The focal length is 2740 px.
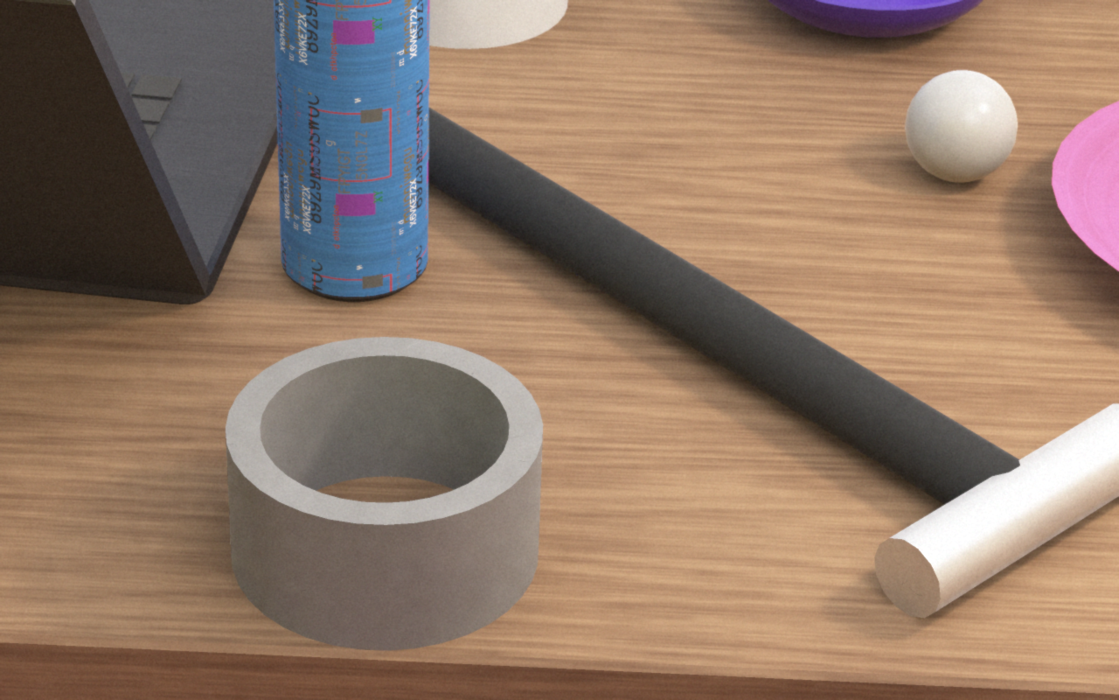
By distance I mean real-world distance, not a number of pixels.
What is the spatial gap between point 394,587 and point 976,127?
34.0cm

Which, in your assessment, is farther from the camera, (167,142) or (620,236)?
(167,142)

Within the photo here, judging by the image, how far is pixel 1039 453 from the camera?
2.866 feet

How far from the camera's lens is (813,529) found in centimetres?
87.8

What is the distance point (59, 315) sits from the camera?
965 millimetres

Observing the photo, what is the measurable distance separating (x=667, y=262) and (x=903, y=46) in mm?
240

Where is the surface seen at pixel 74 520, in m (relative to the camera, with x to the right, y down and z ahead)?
(-0.154, 0.054, 0.870)

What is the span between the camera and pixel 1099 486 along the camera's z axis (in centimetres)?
87.3

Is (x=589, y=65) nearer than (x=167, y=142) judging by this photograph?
No

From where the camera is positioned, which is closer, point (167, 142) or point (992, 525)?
point (992, 525)

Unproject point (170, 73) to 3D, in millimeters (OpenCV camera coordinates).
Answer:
(-155, -110, 1086)

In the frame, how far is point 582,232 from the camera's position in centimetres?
97.8

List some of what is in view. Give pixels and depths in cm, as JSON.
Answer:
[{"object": "ball", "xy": [961, 126], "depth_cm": 103.2}]

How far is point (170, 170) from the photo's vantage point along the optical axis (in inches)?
40.36

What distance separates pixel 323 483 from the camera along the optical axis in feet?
2.91

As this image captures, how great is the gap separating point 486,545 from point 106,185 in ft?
0.59

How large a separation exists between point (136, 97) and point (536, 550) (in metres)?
0.31

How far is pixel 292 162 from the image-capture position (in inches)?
37.42
